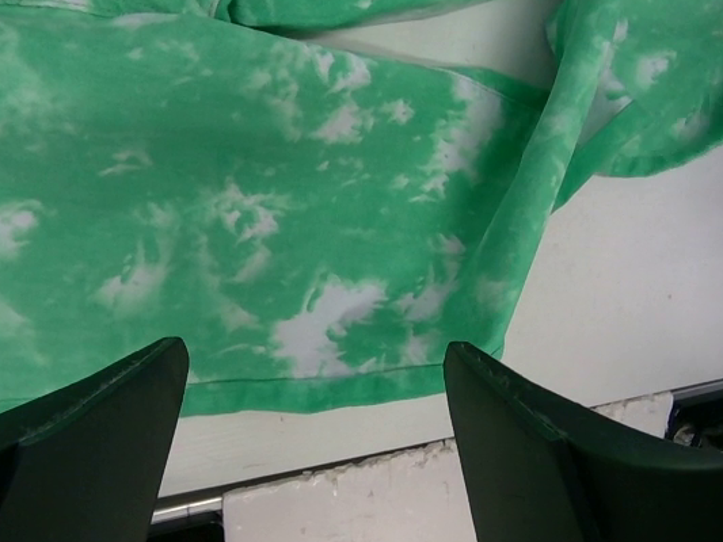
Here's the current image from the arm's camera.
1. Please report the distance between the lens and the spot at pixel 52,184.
about 22.4 cm
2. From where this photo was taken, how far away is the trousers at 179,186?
about 25.3 cm
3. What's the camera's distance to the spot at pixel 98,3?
about 21.6 cm
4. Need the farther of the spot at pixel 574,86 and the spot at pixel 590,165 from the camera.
the spot at pixel 590,165
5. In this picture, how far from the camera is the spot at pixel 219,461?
about 32.2 cm
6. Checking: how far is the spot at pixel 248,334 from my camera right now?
about 29.6 cm
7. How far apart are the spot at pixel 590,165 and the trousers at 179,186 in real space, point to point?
about 25.9 cm
